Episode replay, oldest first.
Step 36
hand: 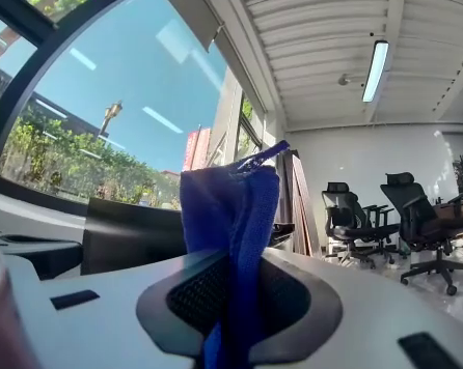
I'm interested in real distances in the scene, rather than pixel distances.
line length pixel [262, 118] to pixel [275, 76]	0.81 m
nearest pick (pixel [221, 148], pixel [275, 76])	pixel [221, 148]
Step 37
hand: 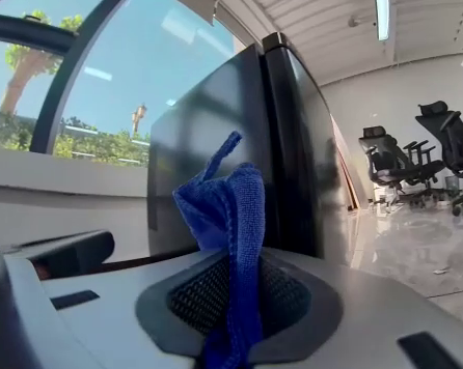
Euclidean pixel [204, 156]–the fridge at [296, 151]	0.13 m
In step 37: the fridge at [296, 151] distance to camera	0.13 m
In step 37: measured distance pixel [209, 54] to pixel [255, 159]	1.85 m
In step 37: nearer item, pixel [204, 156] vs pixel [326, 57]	pixel [204, 156]
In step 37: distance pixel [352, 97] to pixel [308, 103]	3.80 m
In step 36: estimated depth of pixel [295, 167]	2.50 m
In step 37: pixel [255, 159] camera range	0.16 m
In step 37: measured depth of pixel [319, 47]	2.02 m
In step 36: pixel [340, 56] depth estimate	1.63 m
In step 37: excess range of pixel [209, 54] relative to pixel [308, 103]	1.22 m
